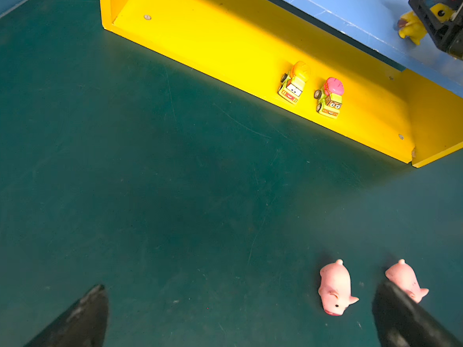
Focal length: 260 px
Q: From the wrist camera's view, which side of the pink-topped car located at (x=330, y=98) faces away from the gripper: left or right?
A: Right.
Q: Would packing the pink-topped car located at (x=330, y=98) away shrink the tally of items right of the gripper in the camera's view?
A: Yes.
